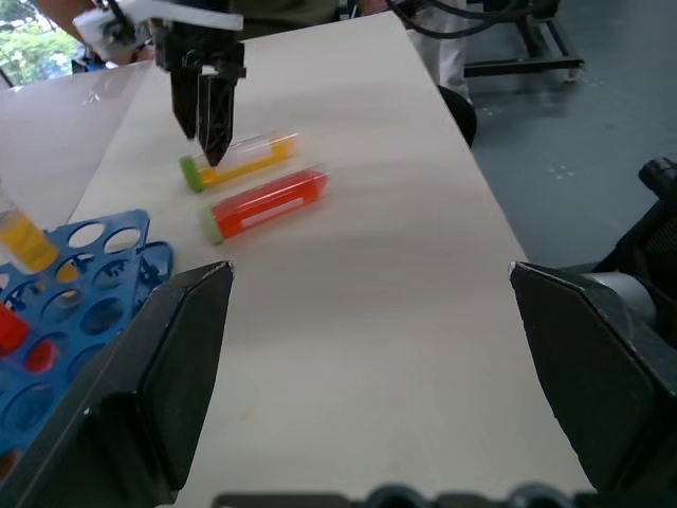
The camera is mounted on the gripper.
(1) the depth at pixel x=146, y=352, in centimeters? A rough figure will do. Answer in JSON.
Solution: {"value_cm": 6}
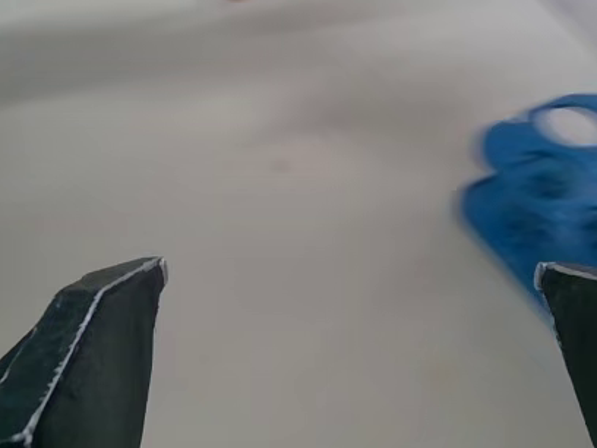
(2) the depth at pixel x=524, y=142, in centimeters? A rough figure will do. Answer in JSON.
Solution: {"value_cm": 25}
